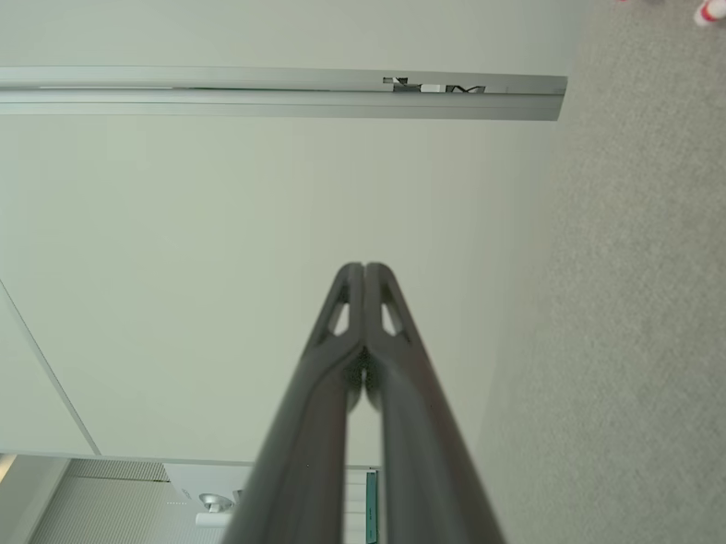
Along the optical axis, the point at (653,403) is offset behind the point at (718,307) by 4 centimeters.
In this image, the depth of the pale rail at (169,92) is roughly 66 centimeters.
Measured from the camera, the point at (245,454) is 126 centimeters away.
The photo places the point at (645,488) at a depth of 23 centimeters.
